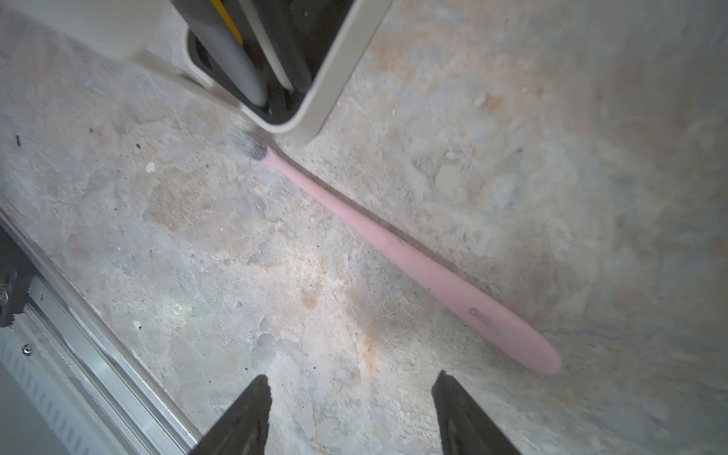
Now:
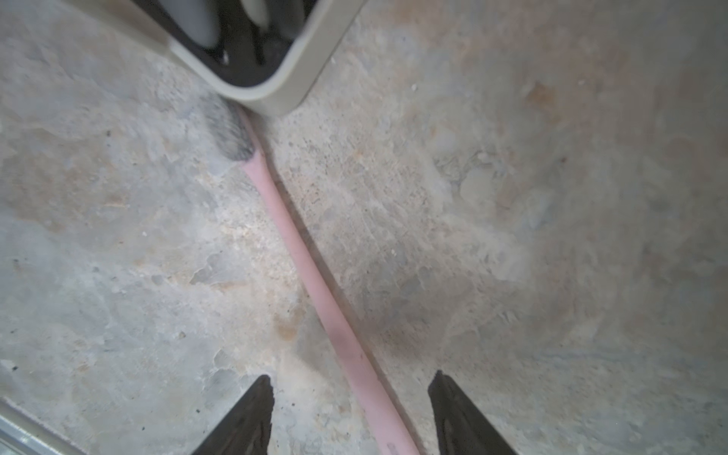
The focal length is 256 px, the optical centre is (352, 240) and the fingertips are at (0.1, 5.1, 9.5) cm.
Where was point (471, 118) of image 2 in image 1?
[438, 128]
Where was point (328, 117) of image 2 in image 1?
[336, 140]
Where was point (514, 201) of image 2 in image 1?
[482, 187]
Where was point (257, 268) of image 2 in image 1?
[290, 251]
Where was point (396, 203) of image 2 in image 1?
[386, 196]
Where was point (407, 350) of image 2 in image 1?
[404, 321]
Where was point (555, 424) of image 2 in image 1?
[559, 409]
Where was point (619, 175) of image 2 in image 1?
[575, 157]
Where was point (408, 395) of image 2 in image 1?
[408, 365]
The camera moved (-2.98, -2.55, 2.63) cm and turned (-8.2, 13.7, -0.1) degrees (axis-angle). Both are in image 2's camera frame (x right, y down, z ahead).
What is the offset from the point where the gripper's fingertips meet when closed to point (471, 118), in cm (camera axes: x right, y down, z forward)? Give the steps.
In image 1: (438, 128)
Lens distortion: small
Corrected for the turn = (438, 128) rotated by (8.2, -13.7, 0.1) degrees = (378, 88)
Parallax in x = 378 - 471 = -93 px
Pixels from centre = 378 - 352 = 26 px
Depth = (focal length × move right - pixels from centre × move ahead) / parallax = (256 × (-2.98) - 26 × 2.63) / (-93) = (-762.88 - 68.38) / (-93) = -831.26 / (-93) = 8.9 cm
Right of the camera ≈ 4.2 cm
Down from the camera ≈ -4.0 cm
Offset = (right, down, depth) - fingertips = (4.2, -4.0, 8.9) - (0.1, 5.1, 9.5) = (4.1, -9.1, -0.6) cm
Would closing now pinch that exact spot? no
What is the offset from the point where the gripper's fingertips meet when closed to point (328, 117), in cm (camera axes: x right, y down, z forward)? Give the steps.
In image 1: (336, 140)
Lens distortion: small
Corrected for the turn = (336, 140) rotated by (8.2, -13.7, 0.1) degrees = (269, 89)
Parallax in x = 269 - 328 = -59 px
Pixels from centre = 269 - 352 = -83 px
Depth = (focal length × move right - pixels from centre × move ahead) / parallax = (256 × (-2.98) - (-83) × 2.63) / (-59) = (-762.88 - (-218.29)) / (-59) = -544.59 / (-59) = 9.2 cm
Right of the camera ≈ -0.9 cm
Down from the camera ≈ -4.2 cm
Offset = (right, down, depth) - fingertips = (-0.9, -4.2, 9.2) - (0.1, 5.1, 9.5) = (-1.0, -9.3, -0.3) cm
Would closing now pinch that exact spot? no
